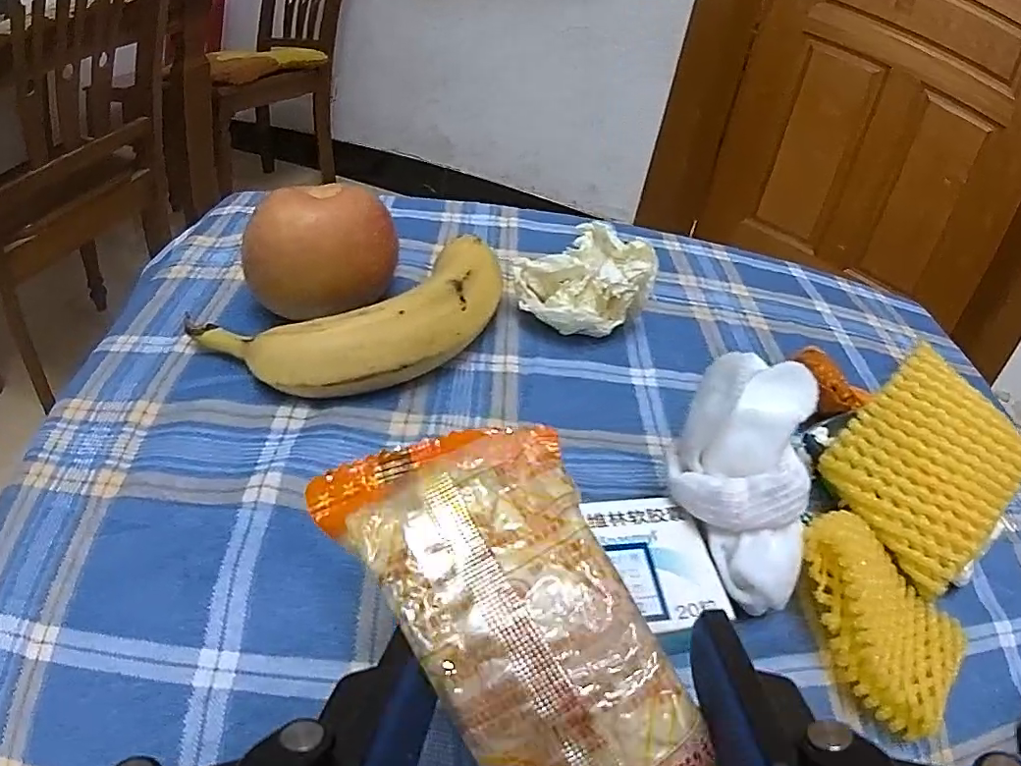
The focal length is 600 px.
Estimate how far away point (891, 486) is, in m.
0.212
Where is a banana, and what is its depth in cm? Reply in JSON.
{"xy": [393, 341], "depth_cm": 21.8}
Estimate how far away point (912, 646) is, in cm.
17.9
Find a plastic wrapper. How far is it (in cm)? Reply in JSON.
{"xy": [551, 674], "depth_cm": 9.7}
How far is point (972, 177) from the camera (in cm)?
111.6
